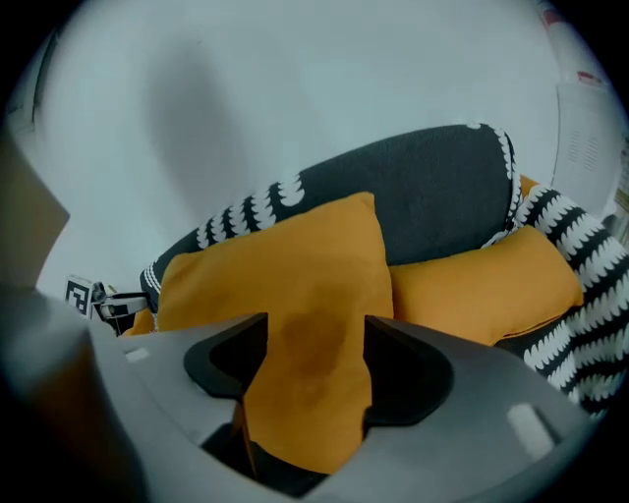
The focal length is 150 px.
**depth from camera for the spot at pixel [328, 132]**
22.7 centimeters

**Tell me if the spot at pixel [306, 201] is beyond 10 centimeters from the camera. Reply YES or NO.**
YES

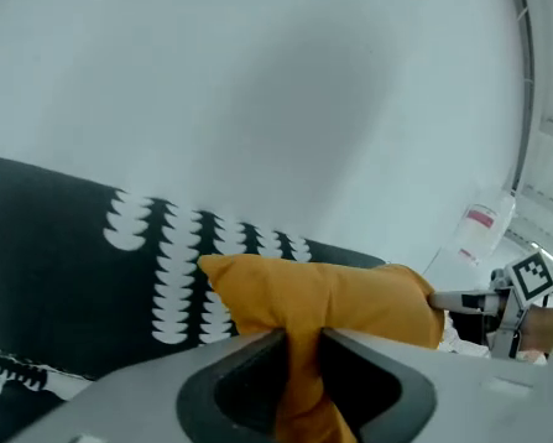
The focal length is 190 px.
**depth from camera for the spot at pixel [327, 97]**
28.5 centimeters

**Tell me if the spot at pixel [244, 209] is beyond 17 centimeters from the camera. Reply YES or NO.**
YES

